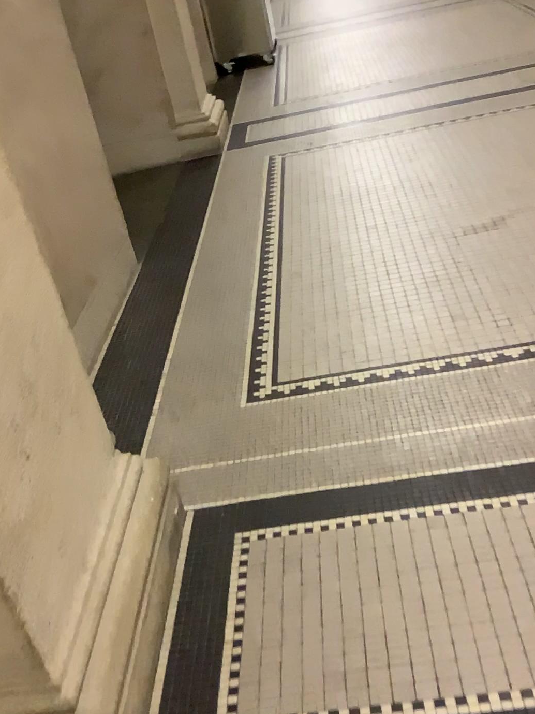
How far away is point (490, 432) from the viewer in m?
2.22

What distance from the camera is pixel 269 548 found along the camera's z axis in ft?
6.50

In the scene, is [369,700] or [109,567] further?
[109,567]

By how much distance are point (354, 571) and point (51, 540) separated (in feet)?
2.29

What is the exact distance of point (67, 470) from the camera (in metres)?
1.66

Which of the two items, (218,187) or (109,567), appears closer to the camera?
(109,567)

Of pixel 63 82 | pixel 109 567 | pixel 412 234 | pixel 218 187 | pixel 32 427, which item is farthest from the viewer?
pixel 218 187

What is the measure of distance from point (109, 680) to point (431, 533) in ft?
2.70

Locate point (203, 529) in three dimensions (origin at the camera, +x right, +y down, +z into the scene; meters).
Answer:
(-0.17, 0.44, 2.10)

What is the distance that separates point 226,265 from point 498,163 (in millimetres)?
1529

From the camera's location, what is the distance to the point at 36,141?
2.90 meters

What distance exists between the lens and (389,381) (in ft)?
8.35

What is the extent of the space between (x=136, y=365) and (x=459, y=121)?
2.95m

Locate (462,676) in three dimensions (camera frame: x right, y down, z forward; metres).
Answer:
(0.37, 0.61, 1.54)

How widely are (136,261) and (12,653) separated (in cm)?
267

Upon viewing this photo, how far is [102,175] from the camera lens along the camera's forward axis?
345 cm

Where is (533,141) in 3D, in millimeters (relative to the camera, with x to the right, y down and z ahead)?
(1406, -1143, 4351)

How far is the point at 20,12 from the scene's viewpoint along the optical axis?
285 centimetres

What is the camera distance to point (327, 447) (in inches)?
90.5

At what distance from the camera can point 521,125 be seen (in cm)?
466

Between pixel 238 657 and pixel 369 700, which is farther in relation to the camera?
pixel 238 657

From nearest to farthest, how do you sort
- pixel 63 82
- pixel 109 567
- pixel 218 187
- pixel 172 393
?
pixel 109 567 → pixel 172 393 → pixel 63 82 → pixel 218 187

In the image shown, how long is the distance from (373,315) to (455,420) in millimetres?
748
